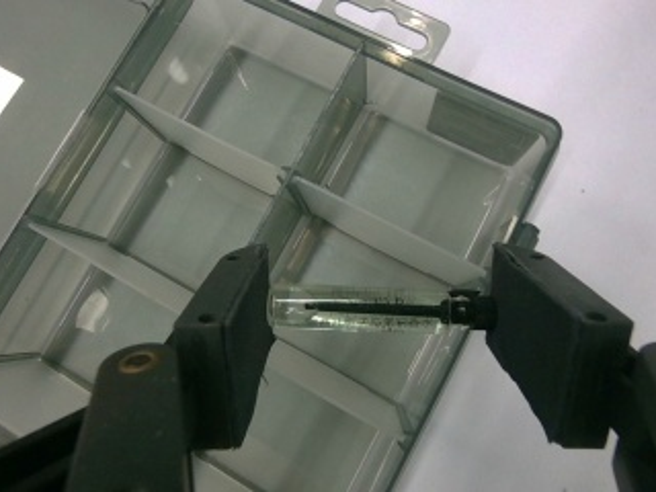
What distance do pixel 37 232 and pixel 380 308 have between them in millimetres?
114

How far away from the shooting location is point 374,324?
9.1 cm

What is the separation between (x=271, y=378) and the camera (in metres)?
0.16

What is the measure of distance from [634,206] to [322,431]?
0.450 feet

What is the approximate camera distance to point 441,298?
0.295 feet

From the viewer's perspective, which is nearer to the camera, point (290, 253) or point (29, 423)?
point (29, 423)

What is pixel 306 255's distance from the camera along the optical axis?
0.16 m

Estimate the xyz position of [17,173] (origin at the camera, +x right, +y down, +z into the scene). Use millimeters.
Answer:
(-121, -29, 178)

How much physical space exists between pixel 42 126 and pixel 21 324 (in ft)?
0.26

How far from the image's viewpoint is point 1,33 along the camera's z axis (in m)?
0.19

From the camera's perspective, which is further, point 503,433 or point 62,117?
point 62,117

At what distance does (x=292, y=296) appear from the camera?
9.2 centimetres

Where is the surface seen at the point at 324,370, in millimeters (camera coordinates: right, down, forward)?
(-1, 41, 148)

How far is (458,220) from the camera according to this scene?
16.1 cm

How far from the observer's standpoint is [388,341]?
157mm

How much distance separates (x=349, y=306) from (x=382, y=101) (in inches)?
3.67

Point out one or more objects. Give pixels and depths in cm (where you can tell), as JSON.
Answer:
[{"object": "open organizer box", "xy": [218, 193], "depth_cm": 17.1}, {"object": "small clear vial", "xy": [361, 308]}]

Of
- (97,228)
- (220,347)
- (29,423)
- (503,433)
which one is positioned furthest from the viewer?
(97,228)
